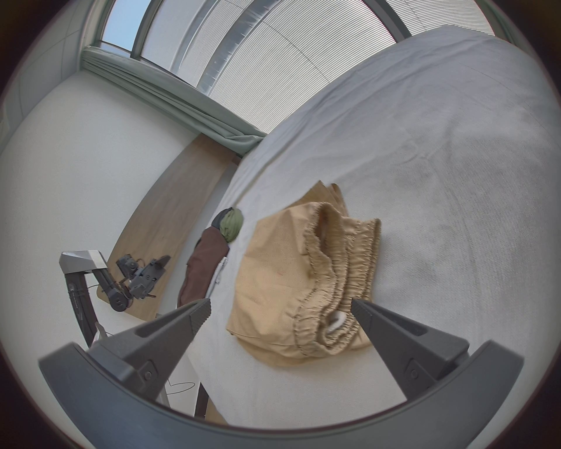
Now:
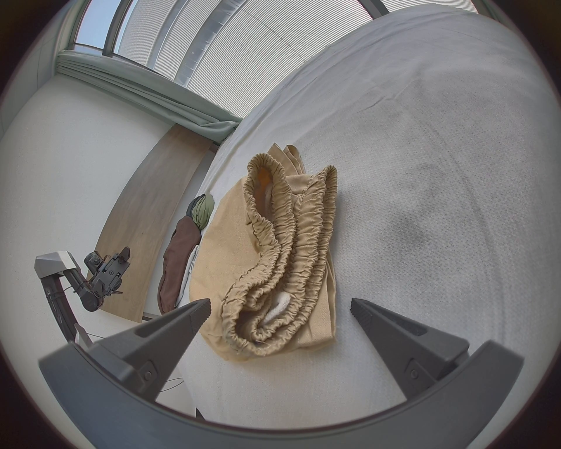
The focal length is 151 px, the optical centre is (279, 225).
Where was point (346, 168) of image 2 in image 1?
[385, 216]
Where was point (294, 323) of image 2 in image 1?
[350, 332]
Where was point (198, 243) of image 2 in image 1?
[226, 255]
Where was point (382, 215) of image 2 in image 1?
[410, 259]
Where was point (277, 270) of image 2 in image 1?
[336, 295]
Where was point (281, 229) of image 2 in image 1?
[336, 264]
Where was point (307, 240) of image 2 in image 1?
[358, 275]
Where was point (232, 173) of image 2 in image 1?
[263, 192]
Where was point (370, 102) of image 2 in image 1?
[404, 155]
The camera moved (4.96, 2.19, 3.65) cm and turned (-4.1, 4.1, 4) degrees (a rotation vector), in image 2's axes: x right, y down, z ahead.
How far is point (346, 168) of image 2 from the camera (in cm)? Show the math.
Same point in image 1: (385, 216)
Lens distortion: too large to triangulate
Depth by eye: about 12.5 cm
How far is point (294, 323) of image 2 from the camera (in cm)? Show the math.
Same point in image 1: (350, 332)
Lens distortion: too large to triangulate
Depth by eye: about 8.1 cm
